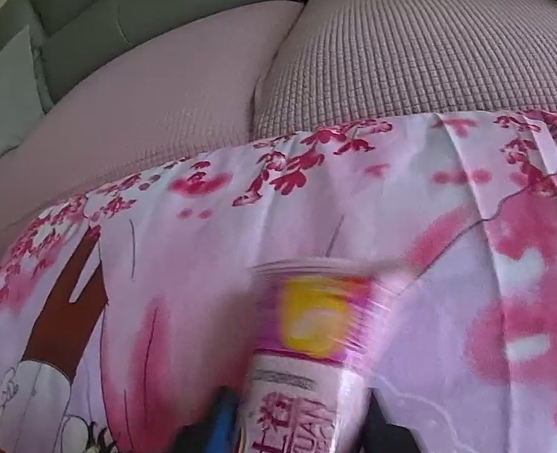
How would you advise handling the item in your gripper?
Hold it with a gentle but steady grip so that it doesn't get crushed or slip out.

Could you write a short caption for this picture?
A blurry pink and purple package with a yellow patch is held over a pink floral fabric.

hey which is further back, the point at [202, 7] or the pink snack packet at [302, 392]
point at [202, 7]

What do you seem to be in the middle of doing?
I seem to be holding or moving a printed package above a patterned fabric.

